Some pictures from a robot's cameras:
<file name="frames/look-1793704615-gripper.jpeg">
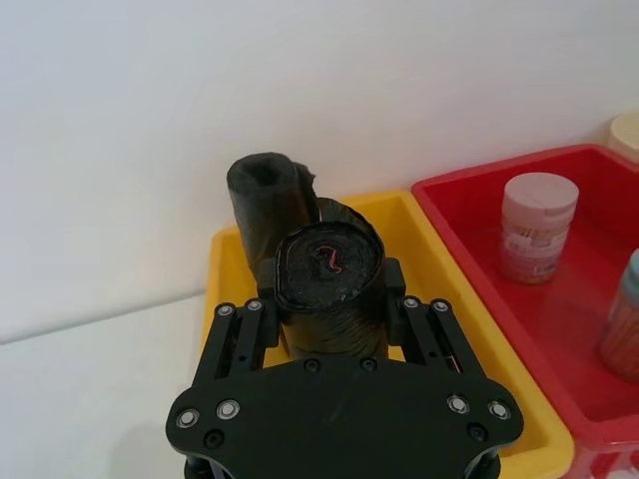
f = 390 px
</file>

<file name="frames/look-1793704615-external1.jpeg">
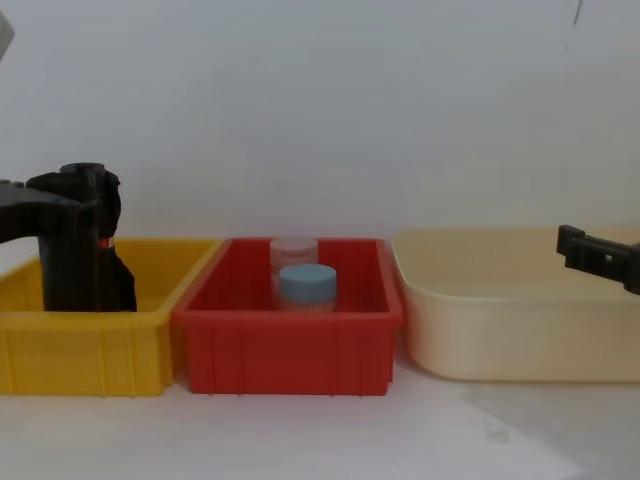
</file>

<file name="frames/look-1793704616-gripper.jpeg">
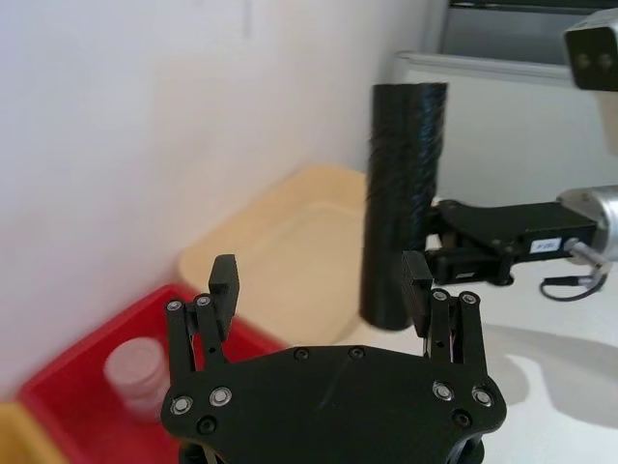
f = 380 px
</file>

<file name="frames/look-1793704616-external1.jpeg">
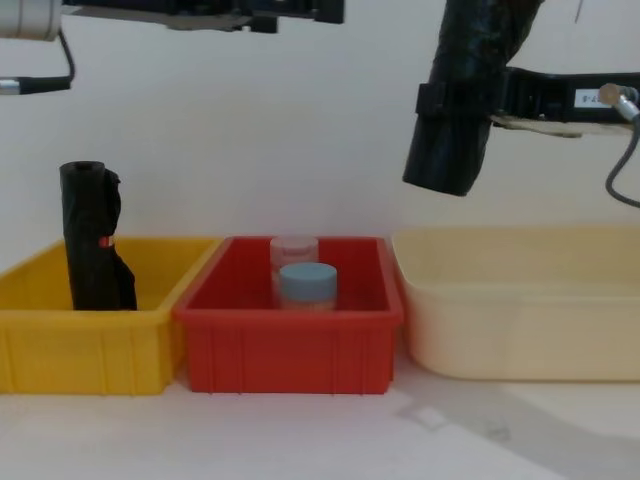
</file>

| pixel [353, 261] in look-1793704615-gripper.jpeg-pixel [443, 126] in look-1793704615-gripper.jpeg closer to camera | pixel [353, 261] in look-1793704615-gripper.jpeg |
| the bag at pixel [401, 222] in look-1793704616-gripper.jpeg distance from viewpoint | 25.4 cm |
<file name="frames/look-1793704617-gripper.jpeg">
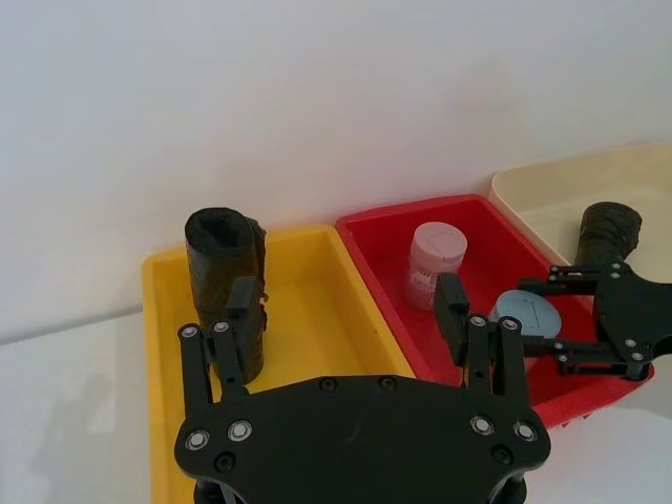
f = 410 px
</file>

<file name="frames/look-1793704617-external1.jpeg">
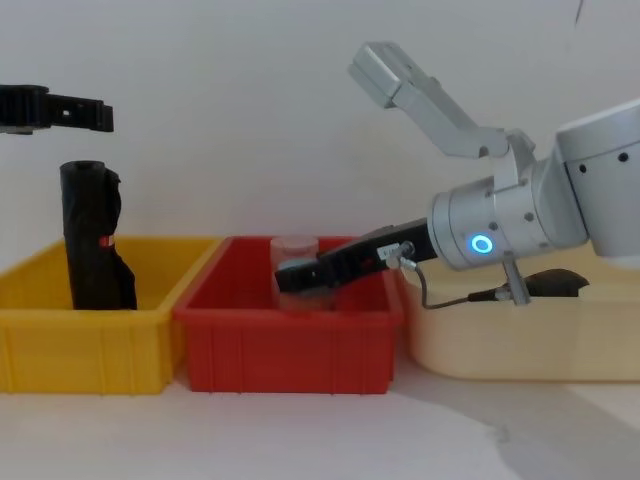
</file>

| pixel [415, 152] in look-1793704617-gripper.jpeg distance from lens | 42.8 cm |
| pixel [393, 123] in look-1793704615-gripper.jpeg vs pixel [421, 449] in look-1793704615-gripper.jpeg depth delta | 24.4 cm |
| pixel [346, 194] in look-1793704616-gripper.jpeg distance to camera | 73.2 cm |
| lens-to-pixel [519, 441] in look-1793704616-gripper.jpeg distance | 40.6 cm |
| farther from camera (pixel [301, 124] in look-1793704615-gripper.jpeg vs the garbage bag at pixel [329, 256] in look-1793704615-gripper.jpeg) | pixel [301, 124] in look-1793704615-gripper.jpeg |
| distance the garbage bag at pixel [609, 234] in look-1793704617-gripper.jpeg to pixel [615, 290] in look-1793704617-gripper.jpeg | 27.6 cm |
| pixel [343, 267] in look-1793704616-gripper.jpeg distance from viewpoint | 62.3 cm |
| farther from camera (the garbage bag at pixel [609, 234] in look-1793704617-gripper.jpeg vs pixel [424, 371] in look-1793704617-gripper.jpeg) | the garbage bag at pixel [609, 234] in look-1793704617-gripper.jpeg |
